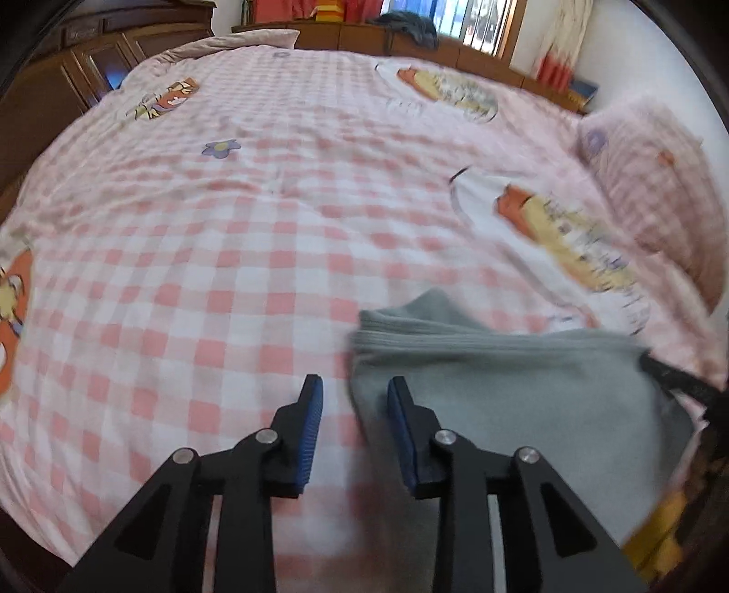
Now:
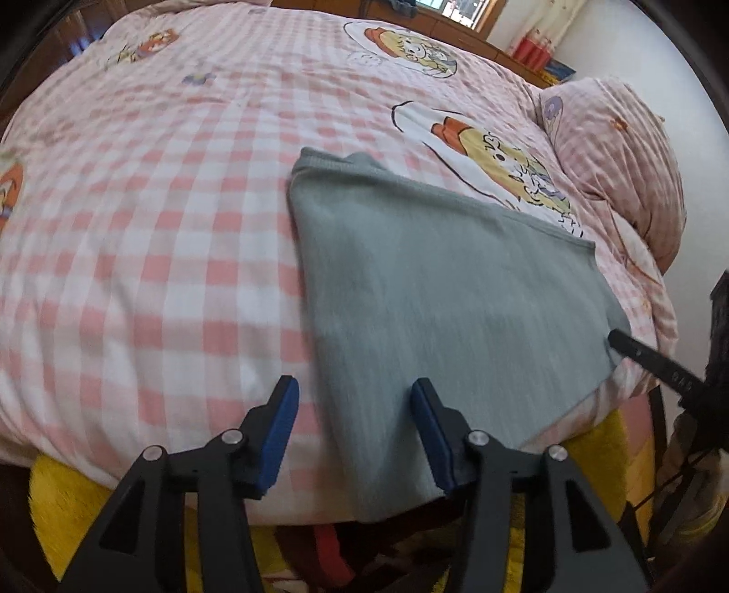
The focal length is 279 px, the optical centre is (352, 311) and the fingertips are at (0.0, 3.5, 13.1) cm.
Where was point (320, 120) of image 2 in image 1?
[372, 219]
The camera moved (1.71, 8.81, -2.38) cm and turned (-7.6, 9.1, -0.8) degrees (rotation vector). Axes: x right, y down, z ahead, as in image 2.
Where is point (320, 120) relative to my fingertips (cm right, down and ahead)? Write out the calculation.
Same point in image 1: (372, 219)
Lens distortion: too large to triangulate
Depth by eye ≈ 23.2 cm
Right of the camera ≈ -3.3 cm
Down from the camera ≈ -19.2 cm
From the fingertips = (right, down, depth) − fingertips = (-3.3, -19.2, 23.2) − (0.0, 3.5, 13.1) = (-3.3, -22.7, 10.1) cm
Would the fingertips close on that exact spot? no
